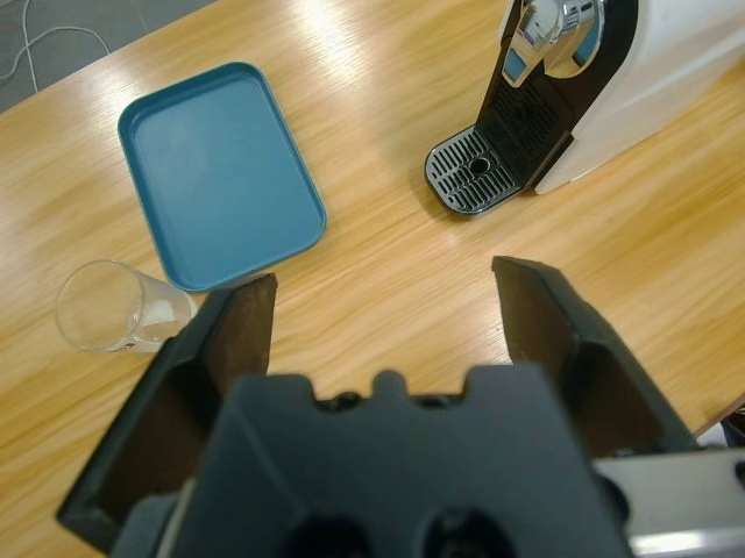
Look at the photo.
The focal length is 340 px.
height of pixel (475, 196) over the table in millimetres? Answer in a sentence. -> Pixel (475, 196) is 19 mm above the table.
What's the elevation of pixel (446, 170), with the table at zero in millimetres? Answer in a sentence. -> Measured up from the table, pixel (446, 170) is at 20 mm.
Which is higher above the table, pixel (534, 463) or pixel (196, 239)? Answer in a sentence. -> The one that's higher is pixel (534, 463).
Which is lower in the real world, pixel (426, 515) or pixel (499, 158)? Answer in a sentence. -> Of pixel (426, 515) and pixel (499, 158), pixel (499, 158) is lower.
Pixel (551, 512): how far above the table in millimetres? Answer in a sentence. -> Relative to the table, the height of pixel (551, 512) is 295 mm.
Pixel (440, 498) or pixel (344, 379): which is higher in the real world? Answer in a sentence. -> Of pixel (440, 498) and pixel (344, 379), pixel (440, 498) is higher.
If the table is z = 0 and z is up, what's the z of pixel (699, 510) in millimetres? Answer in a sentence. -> Pixel (699, 510) is 291 mm above the table.
